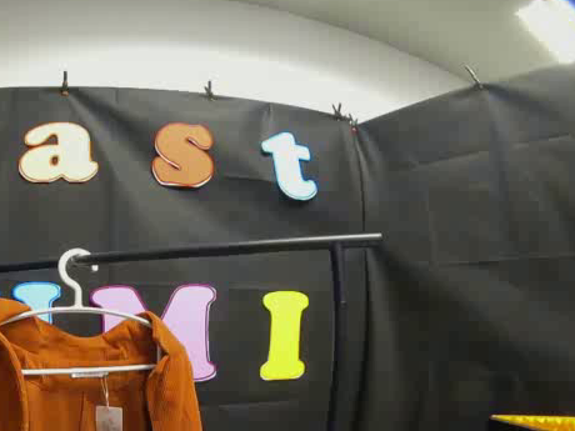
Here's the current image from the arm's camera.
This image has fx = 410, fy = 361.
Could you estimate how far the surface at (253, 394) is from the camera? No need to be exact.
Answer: Looks like 3 ft.
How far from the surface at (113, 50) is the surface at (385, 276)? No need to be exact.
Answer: Best guess: 4 ft.
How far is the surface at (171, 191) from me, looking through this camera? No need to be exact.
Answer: Depth: 4 ft.
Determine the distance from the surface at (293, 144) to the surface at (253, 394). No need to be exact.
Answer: 3 ft or so.
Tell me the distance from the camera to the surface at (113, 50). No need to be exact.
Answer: The surface at (113, 50) sits about 4 ft away.
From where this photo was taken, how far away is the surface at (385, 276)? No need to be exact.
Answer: About 4 ft.
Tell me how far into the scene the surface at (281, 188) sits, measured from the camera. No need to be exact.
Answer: 4 ft or so.
